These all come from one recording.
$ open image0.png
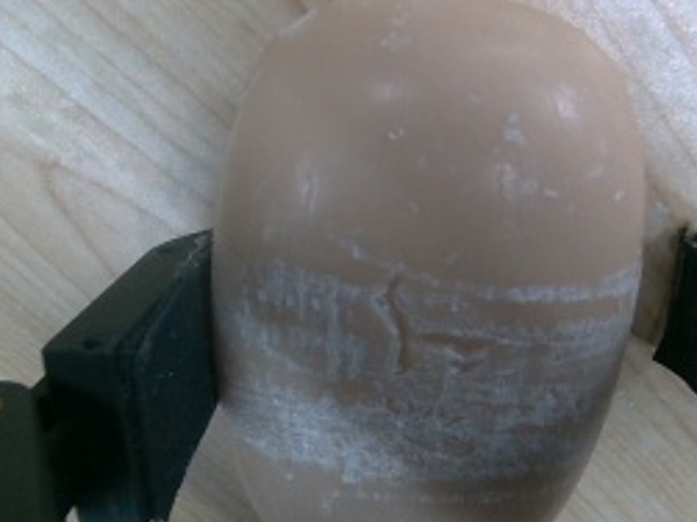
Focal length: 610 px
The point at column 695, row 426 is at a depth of 10 cm.
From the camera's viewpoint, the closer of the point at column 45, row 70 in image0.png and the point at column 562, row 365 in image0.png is the point at column 562, row 365 in image0.png.
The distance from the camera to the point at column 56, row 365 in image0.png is 6 cm.
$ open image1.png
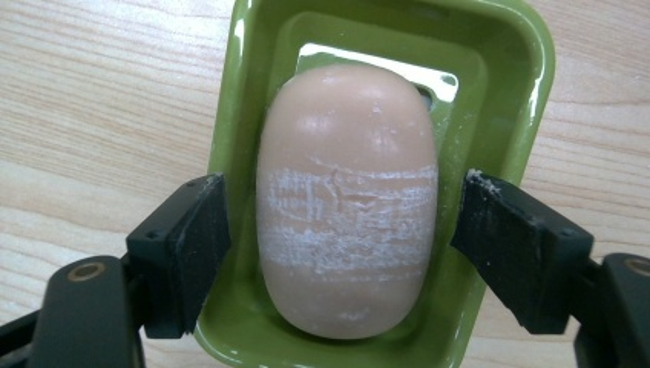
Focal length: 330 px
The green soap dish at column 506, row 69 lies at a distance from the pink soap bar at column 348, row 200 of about 7 cm.
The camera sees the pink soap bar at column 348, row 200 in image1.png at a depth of 8 cm.
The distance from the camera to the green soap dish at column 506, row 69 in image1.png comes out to 11 cm.
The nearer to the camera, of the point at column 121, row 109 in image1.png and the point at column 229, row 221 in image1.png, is the point at column 229, row 221 in image1.png.
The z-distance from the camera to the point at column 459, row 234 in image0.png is 6 cm.
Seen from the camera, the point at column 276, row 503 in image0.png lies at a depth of 8 cm.
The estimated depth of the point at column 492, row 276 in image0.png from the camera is 7 cm.
